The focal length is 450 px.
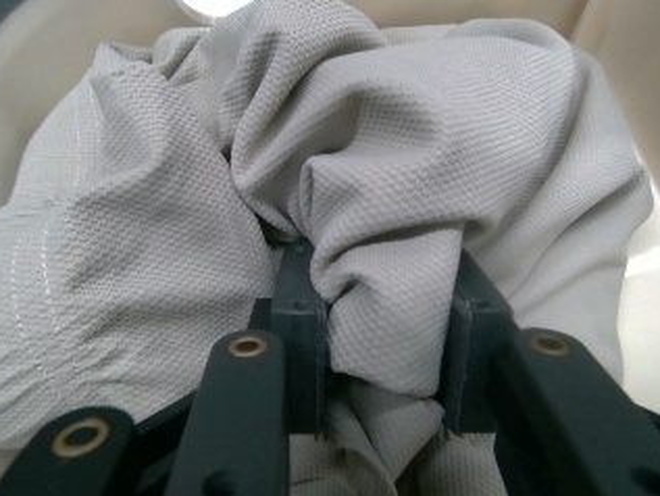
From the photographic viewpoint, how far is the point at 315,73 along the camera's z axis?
0.083m

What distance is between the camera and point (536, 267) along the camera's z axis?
100 millimetres

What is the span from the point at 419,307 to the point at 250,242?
37 mm

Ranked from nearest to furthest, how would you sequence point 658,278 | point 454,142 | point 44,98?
point 454,142 < point 44,98 < point 658,278

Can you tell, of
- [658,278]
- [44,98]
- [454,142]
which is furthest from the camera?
[658,278]

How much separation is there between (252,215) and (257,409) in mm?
46

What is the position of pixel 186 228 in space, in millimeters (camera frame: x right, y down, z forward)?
(-27, -4, 85)

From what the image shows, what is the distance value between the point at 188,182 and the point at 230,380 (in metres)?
0.039

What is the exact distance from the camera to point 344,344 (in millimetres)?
80

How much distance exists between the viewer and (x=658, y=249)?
0.143 m

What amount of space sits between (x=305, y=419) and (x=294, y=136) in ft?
0.168

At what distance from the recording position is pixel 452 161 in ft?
0.251

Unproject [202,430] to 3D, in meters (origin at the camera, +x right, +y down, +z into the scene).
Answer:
(-0.015, 0.022, 0.054)

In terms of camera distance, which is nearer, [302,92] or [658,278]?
[302,92]

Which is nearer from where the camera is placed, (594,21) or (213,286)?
(213,286)

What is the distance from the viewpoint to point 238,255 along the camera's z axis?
91mm

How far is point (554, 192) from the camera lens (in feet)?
0.303

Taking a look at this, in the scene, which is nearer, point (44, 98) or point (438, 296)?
point (438, 296)

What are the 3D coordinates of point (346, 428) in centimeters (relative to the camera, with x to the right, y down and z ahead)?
(0.3, 3.4, 8.4)

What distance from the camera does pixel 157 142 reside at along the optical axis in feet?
0.259

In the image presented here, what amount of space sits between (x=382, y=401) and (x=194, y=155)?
0.058 m

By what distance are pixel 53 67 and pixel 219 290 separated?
82 mm

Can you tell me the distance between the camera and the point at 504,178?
8.0cm
